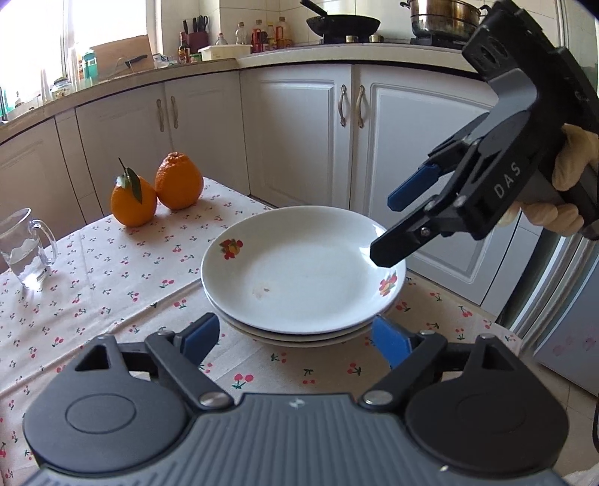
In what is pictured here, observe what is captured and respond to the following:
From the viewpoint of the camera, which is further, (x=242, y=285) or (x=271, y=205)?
(x=271, y=205)

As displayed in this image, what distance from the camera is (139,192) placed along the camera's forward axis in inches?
13.86

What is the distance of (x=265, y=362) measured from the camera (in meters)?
0.206

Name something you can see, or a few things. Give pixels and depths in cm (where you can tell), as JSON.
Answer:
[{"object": "glass mug", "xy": [26, 249]}, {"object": "cherry-print tablecloth", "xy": [112, 299], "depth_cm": 25.9}]

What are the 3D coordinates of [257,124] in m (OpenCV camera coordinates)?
(-0.177, -0.580, 1.169)

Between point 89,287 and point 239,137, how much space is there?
3.783 feet

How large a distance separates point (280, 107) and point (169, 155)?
770 mm

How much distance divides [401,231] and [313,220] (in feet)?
0.552

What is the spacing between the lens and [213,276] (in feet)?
0.776

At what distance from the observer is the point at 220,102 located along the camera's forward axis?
43.30 inches

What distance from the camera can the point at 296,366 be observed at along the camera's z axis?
202mm

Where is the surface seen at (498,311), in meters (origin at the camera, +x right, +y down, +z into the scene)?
(0.667, 0.197, 0.729)

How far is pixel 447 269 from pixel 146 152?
1.215 metres

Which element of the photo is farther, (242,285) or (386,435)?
(242,285)

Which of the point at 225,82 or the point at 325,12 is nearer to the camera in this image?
the point at 325,12

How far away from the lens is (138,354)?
85 millimetres

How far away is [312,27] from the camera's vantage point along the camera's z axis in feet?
2.924

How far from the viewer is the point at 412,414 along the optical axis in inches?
1.97
